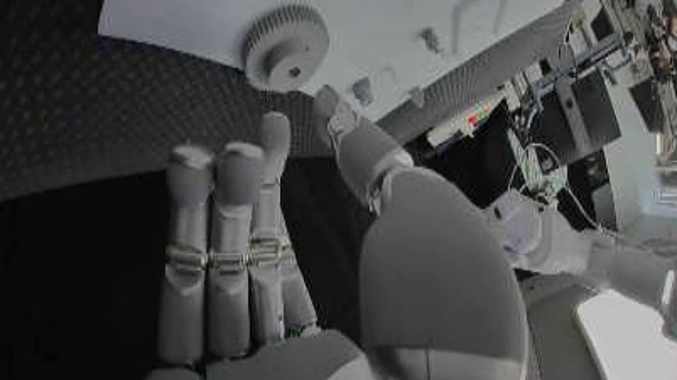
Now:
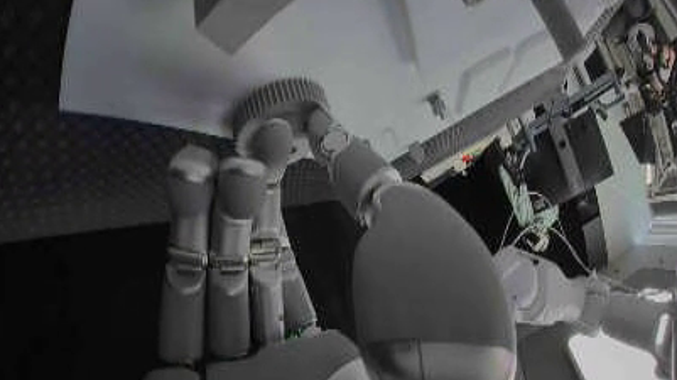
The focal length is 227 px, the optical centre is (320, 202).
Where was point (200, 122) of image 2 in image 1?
[214, 51]
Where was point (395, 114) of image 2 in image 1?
[392, 50]
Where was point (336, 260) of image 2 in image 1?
[346, 223]
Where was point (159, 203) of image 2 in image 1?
[175, 146]
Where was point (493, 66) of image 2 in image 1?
[482, 2]
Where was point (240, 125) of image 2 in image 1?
[251, 48]
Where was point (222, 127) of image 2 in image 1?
[233, 56]
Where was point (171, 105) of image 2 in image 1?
[191, 33]
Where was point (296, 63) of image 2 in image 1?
out of view
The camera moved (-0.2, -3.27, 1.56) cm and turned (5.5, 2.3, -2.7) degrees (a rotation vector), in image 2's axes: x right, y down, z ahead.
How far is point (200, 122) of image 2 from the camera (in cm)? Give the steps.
In image 1: (214, 51)
Lens distortion: too large to triangulate
Depth: about 11.2 cm
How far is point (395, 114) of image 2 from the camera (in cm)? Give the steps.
In image 1: (392, 50)
Lens distortion: too large to triangulate
Depth: about 20.2 cm
